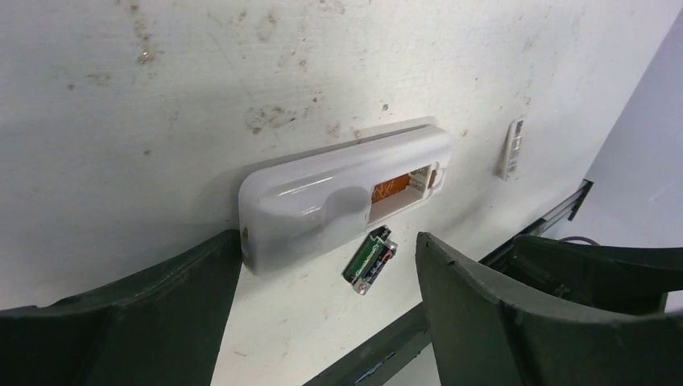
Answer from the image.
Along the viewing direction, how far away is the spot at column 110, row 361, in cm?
6.6 cm
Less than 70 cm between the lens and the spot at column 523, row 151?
yes
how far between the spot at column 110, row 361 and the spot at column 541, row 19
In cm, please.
29.0 cm
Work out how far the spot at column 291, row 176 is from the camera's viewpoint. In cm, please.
13.7 cm
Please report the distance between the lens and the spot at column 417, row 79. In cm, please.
18.0 cm
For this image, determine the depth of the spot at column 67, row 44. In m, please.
0.085 m
